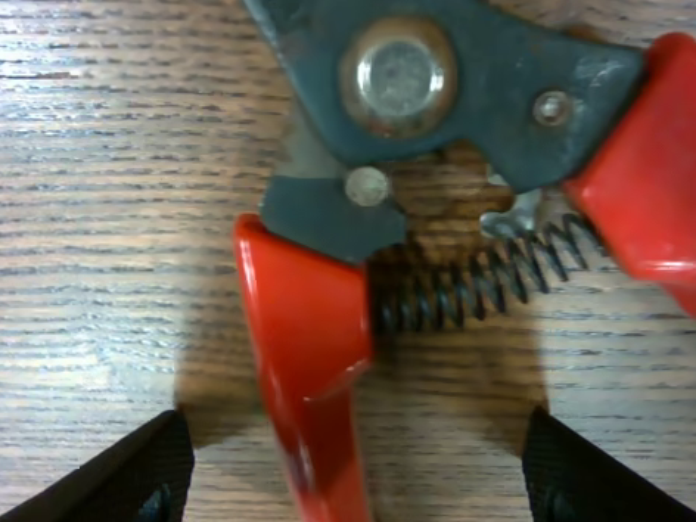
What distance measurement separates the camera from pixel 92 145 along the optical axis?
0.243 feet

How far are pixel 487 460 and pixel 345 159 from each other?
73 millimetres

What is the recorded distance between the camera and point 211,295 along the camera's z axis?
3.34 inches

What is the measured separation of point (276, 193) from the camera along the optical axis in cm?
6.5

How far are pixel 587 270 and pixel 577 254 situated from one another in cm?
1.5

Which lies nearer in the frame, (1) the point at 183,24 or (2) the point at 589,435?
(1) the point at 183,24

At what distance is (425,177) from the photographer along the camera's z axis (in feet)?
0.241

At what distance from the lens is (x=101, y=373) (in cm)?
9.3

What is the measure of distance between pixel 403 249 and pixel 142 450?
52 mm

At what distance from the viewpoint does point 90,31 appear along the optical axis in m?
0.067

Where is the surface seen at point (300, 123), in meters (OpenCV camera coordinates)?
(-0.006, -0.018, 0.062)

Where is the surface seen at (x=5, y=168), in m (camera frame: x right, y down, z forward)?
(-0.054, -0.015, 0.076)

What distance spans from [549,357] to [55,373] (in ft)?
0.310

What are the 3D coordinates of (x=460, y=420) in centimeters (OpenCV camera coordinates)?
(2.3, 3.2, 9.5)

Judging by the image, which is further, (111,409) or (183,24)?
(111,409)

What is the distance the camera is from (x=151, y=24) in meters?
0.067

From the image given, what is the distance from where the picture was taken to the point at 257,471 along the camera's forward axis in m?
0.103

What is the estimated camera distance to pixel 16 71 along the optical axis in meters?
0.070

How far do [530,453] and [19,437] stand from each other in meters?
0.105
